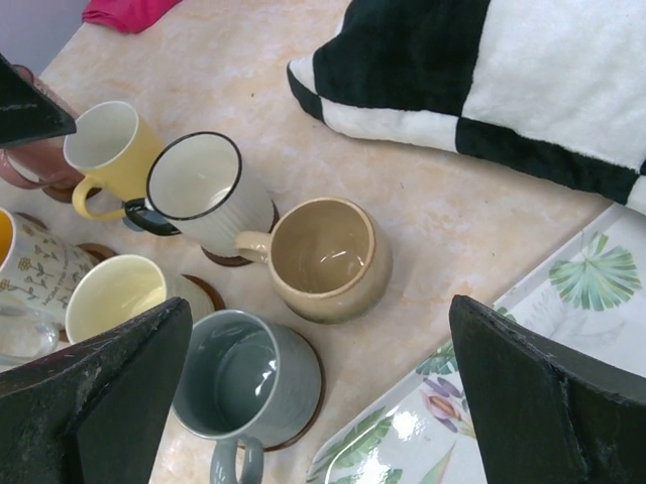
For point (264,29) versus point (422,70), closer to the camera is point (422,70).
Between point (200,364) and point (285,86), the one more in the foreground is point (200,364).
The z-distance from the camera to point (448,57) is 346 mm.
